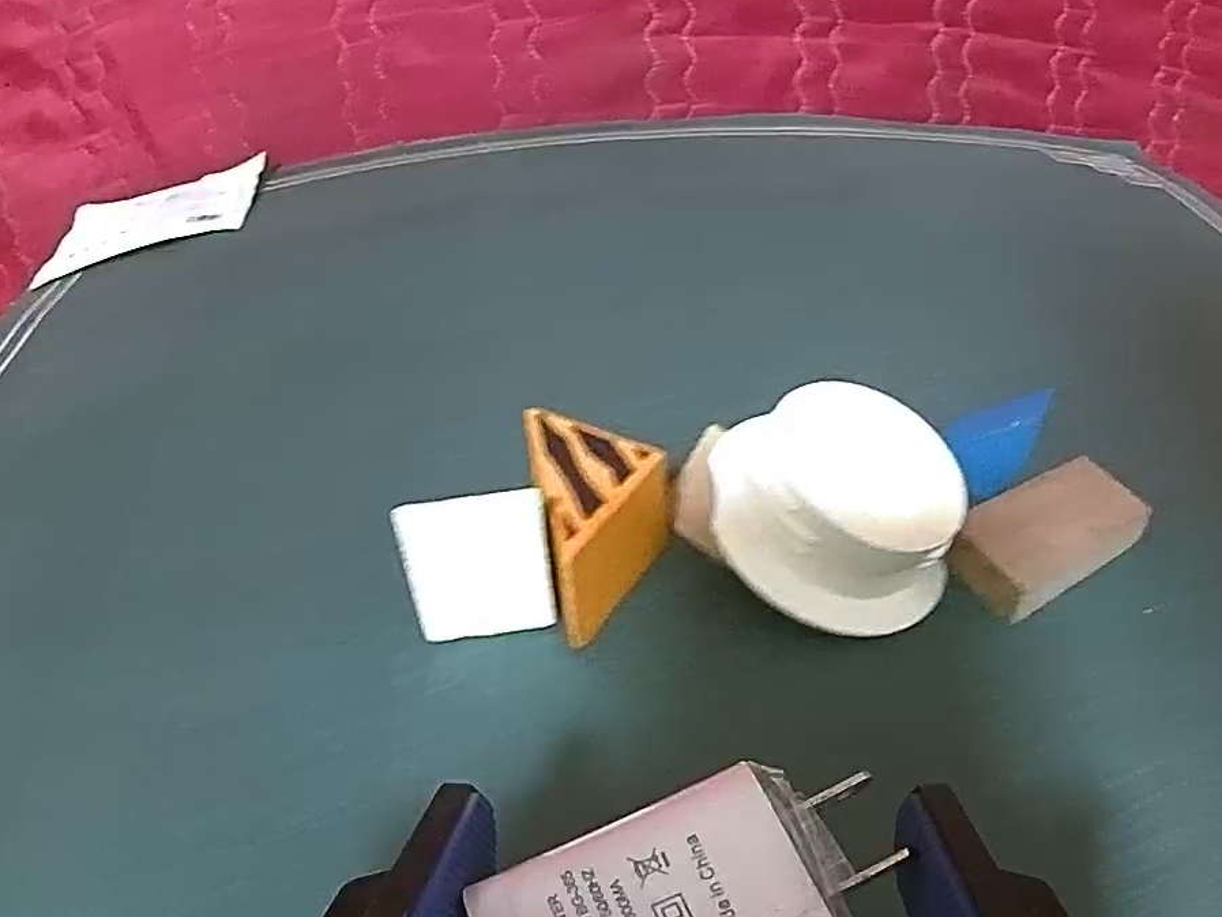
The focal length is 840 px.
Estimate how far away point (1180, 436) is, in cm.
25.9
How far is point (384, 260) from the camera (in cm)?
33.7
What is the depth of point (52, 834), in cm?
14.5
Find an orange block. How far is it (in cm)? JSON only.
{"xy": [609, 522], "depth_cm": 17.9}
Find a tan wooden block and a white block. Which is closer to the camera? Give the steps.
Tan wooden block: pixel (1055, 527), depth ≈ 20.1 cm
White block: pixel (473, 552), depth ≈ 16.9 cm
Comparison: 16.9 < 20.1
Answer: white block
